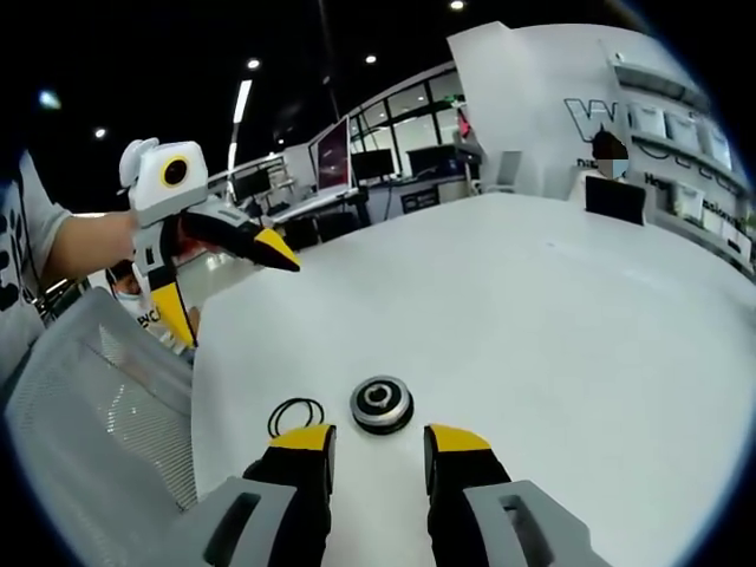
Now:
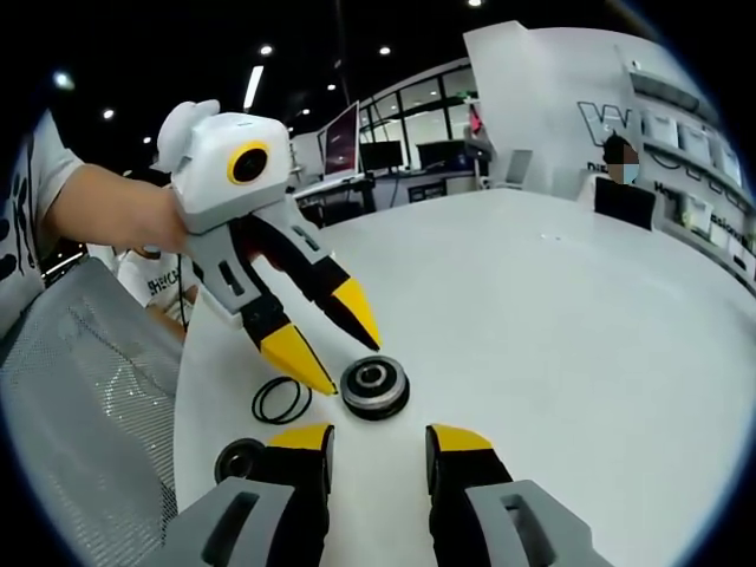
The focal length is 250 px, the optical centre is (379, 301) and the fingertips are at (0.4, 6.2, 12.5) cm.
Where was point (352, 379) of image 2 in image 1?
[361, 399]
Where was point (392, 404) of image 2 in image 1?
[399, 419]
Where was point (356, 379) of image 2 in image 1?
[364, 399]
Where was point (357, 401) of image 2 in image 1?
[366, 418]
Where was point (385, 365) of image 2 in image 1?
[390, 385]
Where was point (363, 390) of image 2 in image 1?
[371, 408]
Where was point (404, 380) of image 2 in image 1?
[408, 397]
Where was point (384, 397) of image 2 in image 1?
[391, 414]
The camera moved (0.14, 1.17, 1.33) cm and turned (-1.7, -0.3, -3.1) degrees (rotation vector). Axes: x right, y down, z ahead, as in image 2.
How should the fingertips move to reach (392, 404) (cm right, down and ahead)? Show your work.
Match in image 1: (399, 419)
Lens distortion: small
Without the rotation = (399, 419) rotated by (1.7, 0.3, 3.1) degrees = (394, 411)
Shift in y = 411 - 404 = 7 px, too small to triangulate
Depth ≈ 13.9 cm
Right of the camera ≈ 0.8 cm
Down from the camera ≈ 6.0 cm
Offset = (right, down, depth) - fingertips = (0.8, 6.0, 13.9) - (0.4, 6.2, 12.5) = (0.4, -0.2, 1.4) cm
Between the fingers? maybe
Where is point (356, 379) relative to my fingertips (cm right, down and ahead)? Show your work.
Match in image 1: (364, 399)
Lens distortion: too large to triangulate
Depth ≈ 15.1 cm
Right of the camera ≈ -1.5 cm
Down from the camera ≈ 4.9 cm
Offset = (right, down, depth) - fingertips = (-1.5, 4.9, 15.1) - (0.4, 6.2, 12.5) = (-1.9, -1.3, 2.6) cm
Between the fingers? no
